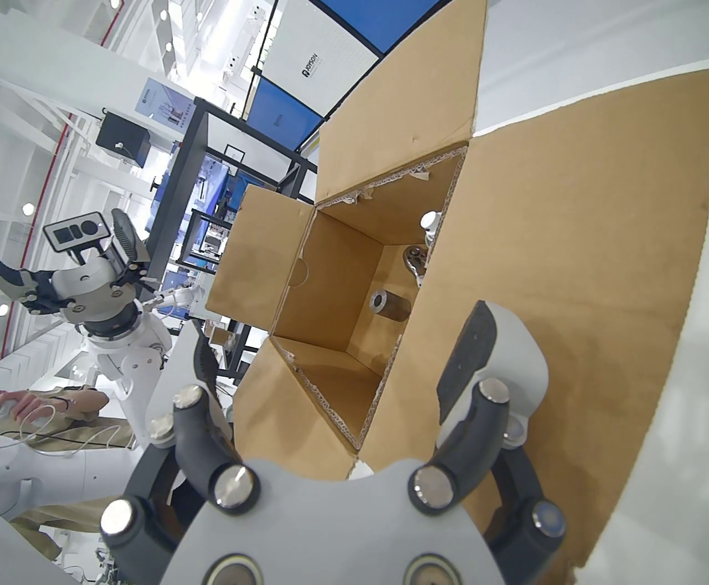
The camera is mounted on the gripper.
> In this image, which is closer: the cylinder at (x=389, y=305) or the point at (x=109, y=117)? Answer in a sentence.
Of the cylinder at (x=389, y=305) and the point at (x=109, y=117), the one in front from the camera's view is the cylinder at (x=389, y=305).
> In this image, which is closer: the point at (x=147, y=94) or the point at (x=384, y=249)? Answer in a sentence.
Of the point at (x=147, y=94) and the point at (x=384, y=249), the one in front from the camera's view is the point at (x=384, y=249).
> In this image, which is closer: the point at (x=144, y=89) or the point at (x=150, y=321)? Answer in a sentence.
Of the point at (x=144, y=89) and the point at (x=150, y=321), the one in front from the camera's view is the point at (x=150, y=321).
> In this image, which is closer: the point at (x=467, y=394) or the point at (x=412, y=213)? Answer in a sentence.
Of the point at (x=467, y=394) and the point at (x=412, y=213), the one in front from the camera's view is the point at (x=467, y=394).
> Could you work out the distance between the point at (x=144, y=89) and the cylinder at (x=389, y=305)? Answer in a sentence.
The distance of the point at (x=144, y=89) from the cylinder at (x=389, y=305) is about 407.7 cm.
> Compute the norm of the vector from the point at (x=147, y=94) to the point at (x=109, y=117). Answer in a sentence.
The point at (x=109, y=117) lies at a distance from the point at (x=147, y=94) of about 49.8 cm.
